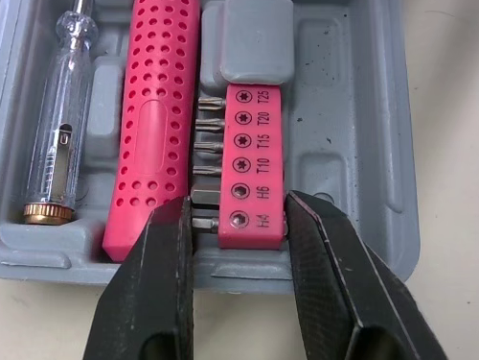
<question>What's the distance to the screwdriver handle at (164, 33) from the camera position (centimetres)? Roughly is fine. Number only.</question>
<answer>11</answer>
<question>Compute the depth of the pink plastic bit strip at (251, 216) in camera coordinates. Use centimetres. Roughly is fine. Number only.</question>
<answer>9</answer>
<question>How long do you think the pink plastic bit strip at (251, 216) is (centimetres)? Roughly is fine. Number only.</question>
<answer>5</answer>
<question>So how far away from us is the slim screwdriver at (57, 149) in this picture (centimetres)? Roughly is fine. Number only.</question>
<answer>11</answer>
